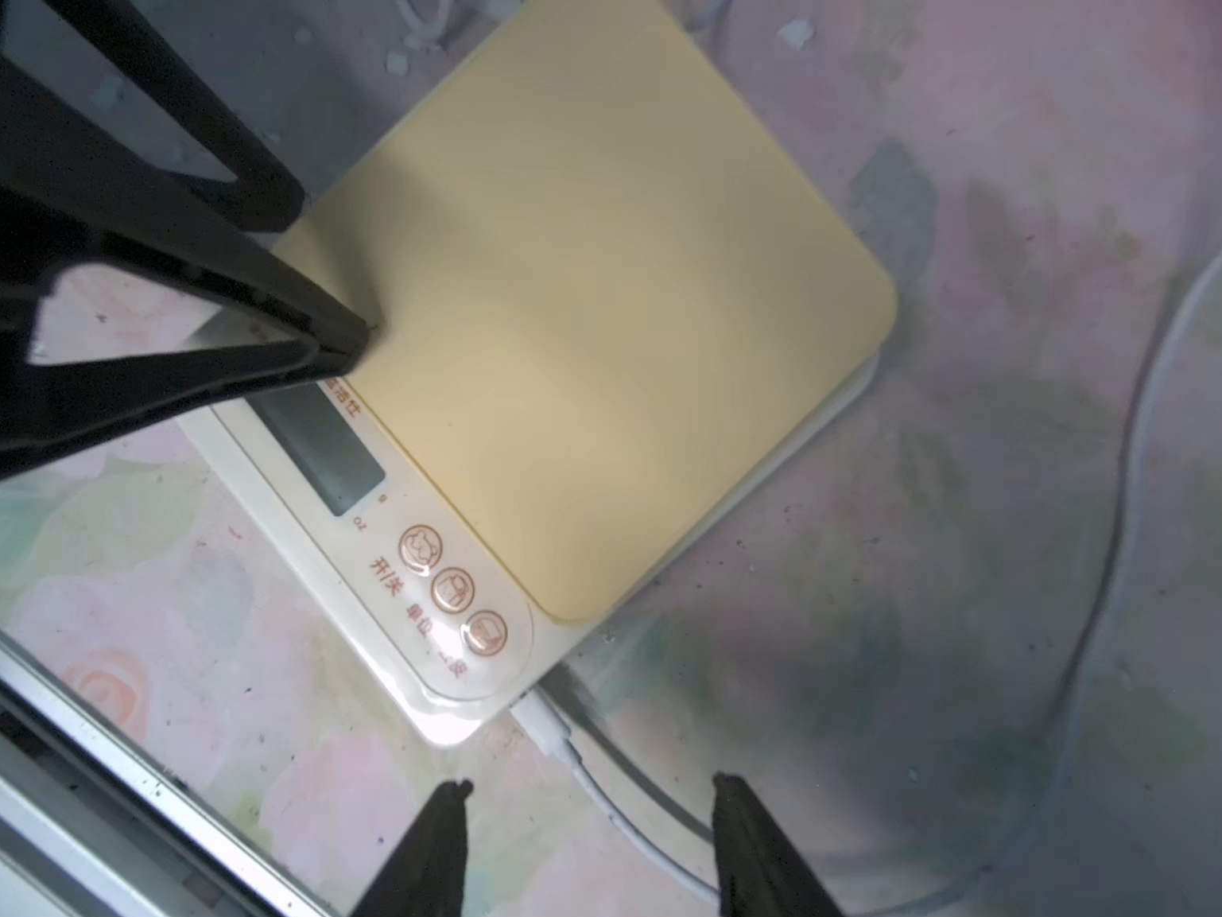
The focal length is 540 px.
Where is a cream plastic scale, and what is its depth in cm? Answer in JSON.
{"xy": [626, 303], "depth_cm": 14.0}
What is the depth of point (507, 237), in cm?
14.0
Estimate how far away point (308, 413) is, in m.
0.141
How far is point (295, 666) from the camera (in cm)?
17.3
